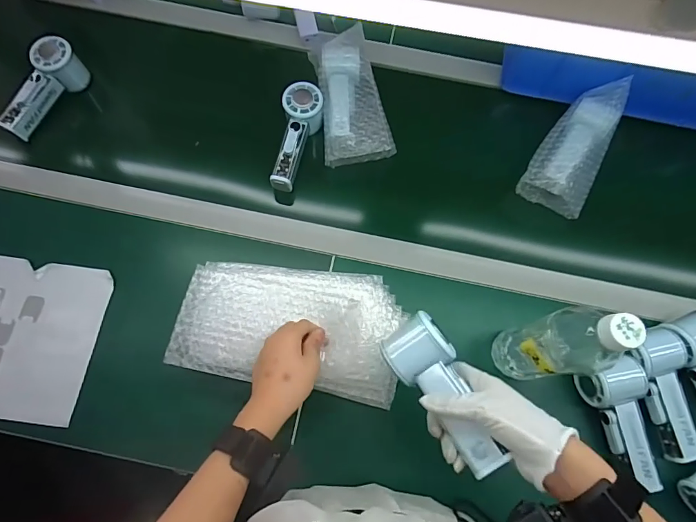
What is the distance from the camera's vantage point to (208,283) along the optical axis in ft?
1.627

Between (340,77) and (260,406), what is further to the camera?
(340,77)

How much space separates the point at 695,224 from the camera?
2.248ft

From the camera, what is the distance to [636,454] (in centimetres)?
48.0

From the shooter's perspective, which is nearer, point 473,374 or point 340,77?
point 473,374

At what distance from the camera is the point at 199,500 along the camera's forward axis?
0.330m

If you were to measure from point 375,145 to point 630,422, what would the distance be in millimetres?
476

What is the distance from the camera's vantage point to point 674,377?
1.644ft

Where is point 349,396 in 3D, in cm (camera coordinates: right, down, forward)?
(0.2, 17.0, 51.4)

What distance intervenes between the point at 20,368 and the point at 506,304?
0.640 metres

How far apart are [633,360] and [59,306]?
2.370ft

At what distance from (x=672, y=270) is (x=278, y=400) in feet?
2.328

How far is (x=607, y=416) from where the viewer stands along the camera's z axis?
1.618 feet

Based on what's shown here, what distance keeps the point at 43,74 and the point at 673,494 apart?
99.5 cm

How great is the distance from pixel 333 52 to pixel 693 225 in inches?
25.74

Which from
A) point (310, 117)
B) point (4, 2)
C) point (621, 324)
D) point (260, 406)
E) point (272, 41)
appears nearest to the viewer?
point (621, 324)

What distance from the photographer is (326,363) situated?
458 millimetres

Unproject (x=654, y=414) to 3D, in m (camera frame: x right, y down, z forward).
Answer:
(0.376, 0.189, 0.505)

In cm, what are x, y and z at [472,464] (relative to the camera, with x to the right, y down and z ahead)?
(10.9, 17.7, 35.9)

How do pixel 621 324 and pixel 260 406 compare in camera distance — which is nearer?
pixel 621 324

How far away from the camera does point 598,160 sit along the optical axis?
60.5 cm

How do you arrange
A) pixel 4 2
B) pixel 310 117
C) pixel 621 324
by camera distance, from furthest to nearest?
1. pixel 4 2
2. pixel 310 117
3. pixel 621 324

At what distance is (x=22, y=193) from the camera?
20.30 inches
